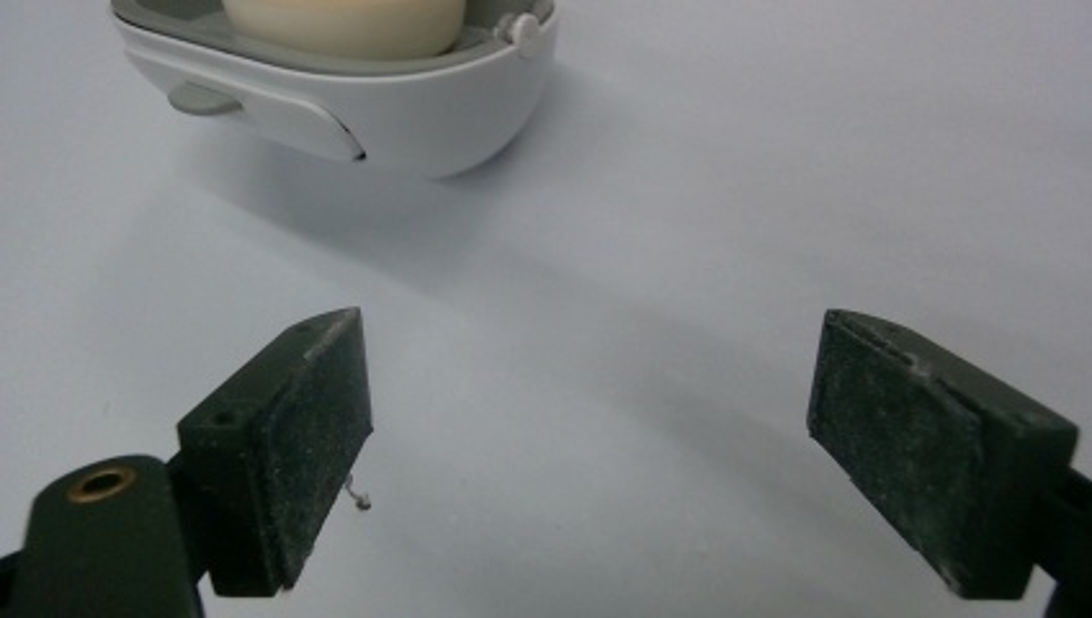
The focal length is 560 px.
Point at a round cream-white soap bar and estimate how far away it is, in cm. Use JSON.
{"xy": [351, 29], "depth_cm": 14.5}
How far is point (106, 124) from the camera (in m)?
0.244
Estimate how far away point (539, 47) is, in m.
0.150
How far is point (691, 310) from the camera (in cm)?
15.0
